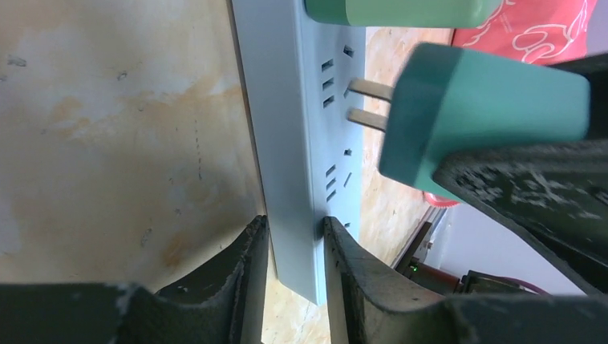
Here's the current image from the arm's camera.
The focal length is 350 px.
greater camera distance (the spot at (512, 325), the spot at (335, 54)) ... the spot at (335, 54)
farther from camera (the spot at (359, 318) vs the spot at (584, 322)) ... the spot at (359, 318)
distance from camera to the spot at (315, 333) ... 25.8 cm
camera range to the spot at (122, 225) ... 9.9 cm
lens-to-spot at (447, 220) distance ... 65.9 cm
